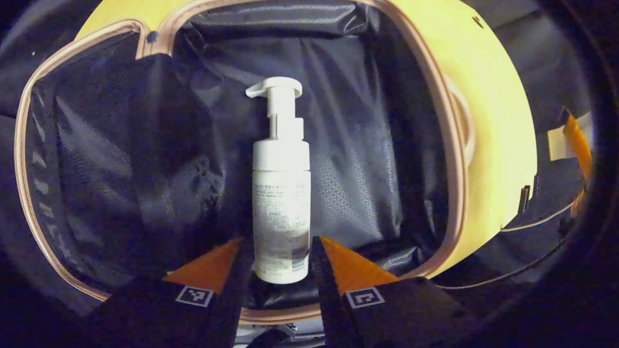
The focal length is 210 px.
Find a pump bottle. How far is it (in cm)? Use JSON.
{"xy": [280, 197], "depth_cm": 12.4}
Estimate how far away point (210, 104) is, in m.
0.181
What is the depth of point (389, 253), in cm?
16.3
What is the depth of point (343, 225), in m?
0.180
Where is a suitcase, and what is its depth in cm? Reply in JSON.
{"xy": [456, 126], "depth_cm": 13.1}
